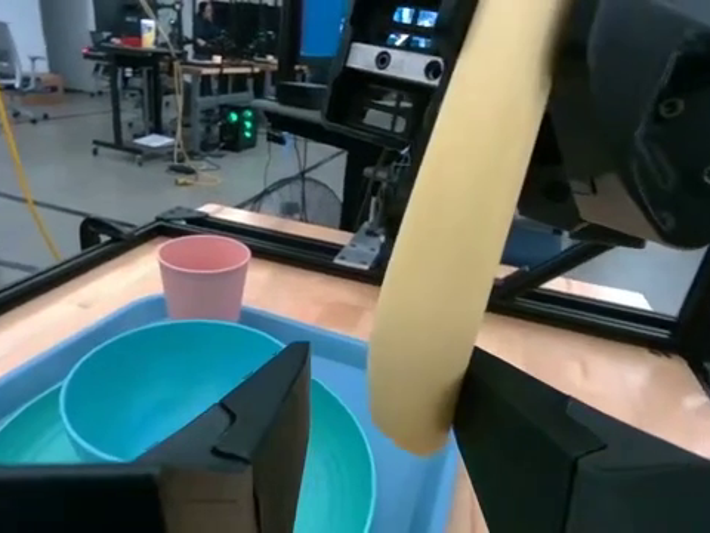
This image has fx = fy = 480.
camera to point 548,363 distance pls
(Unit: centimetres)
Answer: 53.3 centimetres
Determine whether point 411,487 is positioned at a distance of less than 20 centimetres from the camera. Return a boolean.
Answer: false
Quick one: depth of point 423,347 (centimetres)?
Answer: 8.6 centimetres
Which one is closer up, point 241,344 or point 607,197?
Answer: point 607,197
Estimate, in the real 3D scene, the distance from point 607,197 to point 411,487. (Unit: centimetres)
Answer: 29.5 centimetres
